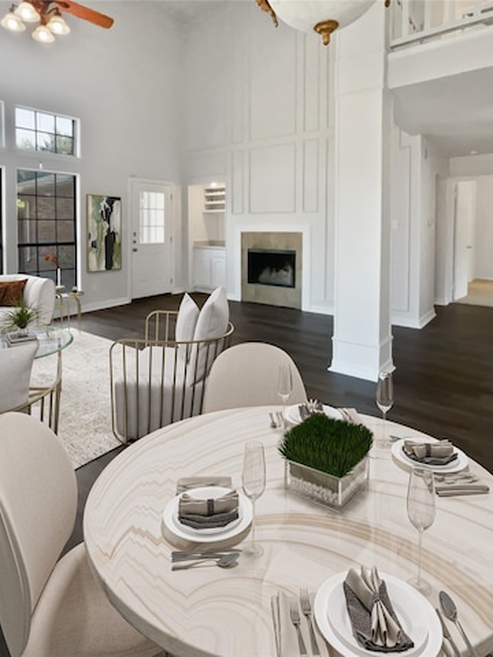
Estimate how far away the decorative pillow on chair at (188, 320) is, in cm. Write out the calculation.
Opposite edges: (188, 293), (177, 342)
Actual size ≈ 33.6 cm
Apparent size = √((188 - 177)² + (342 - 293)²) = 50 px
Focal length ≈ 490 px
Depth = focal length · actual size / apparent size = 490 · 33.6 / 50 = 329.3 cm
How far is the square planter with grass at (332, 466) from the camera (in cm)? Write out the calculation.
Opposite edges: (324, 413), (324, 504)
Actual size ≈ 22.1 cm
Apparent size = 504 - 413 = 91 px
Depth = focal length · actual size / apparent size = 490 · 22.1 / 91 = 119.0 cm
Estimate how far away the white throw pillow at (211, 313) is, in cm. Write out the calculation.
Opposite edges: (222, 286), (208, 339)
Actual size ≈ 34.2 cm
Apparent size = √((222 - 208)² + (339 - 286)²) = 55 px
Depth = focal length · actual size / apparent size = 490 · 34.2 / 55 = 304.7 cm
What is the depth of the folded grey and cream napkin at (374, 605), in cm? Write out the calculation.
Opposite edges: (351, 568), (392, 653)
Actual size ≈ 15.5 cm
Apparent size = √((392 - 351)² + (653 - 568)²) = 94 px
Depth = focal length · actual size / apparent size = 490 · 15.5 / 94 = 80.8 cm
